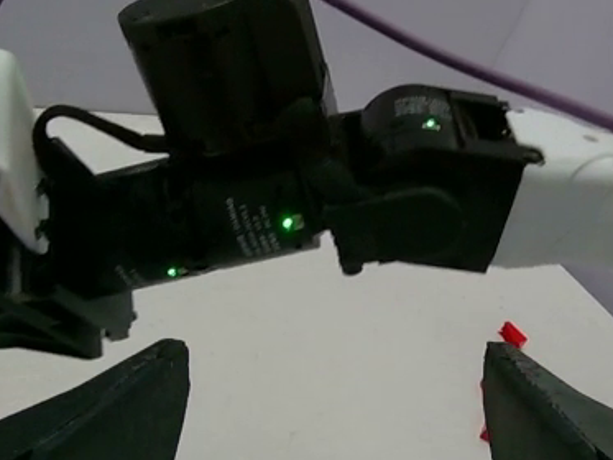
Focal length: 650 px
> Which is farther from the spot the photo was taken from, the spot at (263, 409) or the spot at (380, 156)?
the spot at (263, 409)
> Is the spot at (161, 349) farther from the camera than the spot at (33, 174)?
no
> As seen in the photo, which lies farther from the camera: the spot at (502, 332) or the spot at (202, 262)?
the spot at (502, 332)
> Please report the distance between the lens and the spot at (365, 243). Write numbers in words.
twenty-seven centimetres
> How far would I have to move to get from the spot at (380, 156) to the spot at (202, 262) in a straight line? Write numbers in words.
nine centimetres
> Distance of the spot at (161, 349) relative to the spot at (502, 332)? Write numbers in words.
sixty-five centimetres
